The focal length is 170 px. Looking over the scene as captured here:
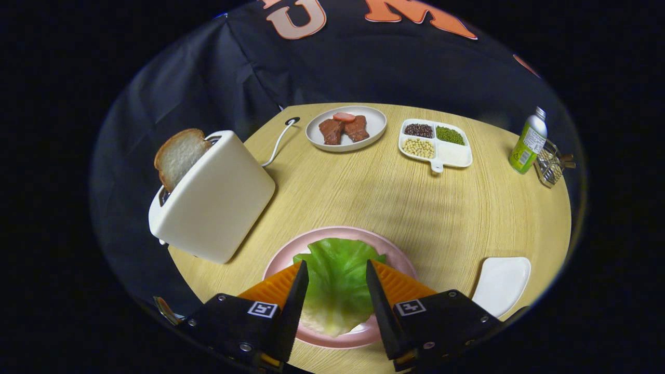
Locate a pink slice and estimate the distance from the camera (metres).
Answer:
(344,117), 0.391 metres

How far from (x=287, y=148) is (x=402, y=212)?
0.339 meters

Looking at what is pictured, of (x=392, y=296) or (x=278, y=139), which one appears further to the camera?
(x=278, y=139)

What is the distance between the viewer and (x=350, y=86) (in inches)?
22.97

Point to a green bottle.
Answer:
(529, 143)

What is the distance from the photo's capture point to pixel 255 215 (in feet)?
0.919

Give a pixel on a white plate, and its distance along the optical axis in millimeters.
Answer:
(316, 136), 409 millimeters

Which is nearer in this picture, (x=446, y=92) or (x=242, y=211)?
(x=242, y=211)

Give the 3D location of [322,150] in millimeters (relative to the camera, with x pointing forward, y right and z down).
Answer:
(381, -35, -114)

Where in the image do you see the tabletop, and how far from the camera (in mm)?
[415, 208], 245 mm

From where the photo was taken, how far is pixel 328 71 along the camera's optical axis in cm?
55.2

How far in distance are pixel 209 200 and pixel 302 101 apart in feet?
2.920

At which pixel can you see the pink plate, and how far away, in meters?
(400,259), 0.179 meters

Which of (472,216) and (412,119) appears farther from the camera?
(412,119)

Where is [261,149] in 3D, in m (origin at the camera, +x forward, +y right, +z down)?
(0.457, -0.228, -0.151)

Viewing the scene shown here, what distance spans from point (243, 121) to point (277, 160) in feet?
2.226

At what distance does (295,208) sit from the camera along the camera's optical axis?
0.978 ft

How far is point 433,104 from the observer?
1.500ft

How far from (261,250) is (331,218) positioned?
13.8cm

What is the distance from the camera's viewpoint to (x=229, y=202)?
8.81 inches

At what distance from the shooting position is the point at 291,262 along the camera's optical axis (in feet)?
0.708

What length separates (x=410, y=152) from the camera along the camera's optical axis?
0.983 ft

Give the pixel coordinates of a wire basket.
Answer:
[550, 165]
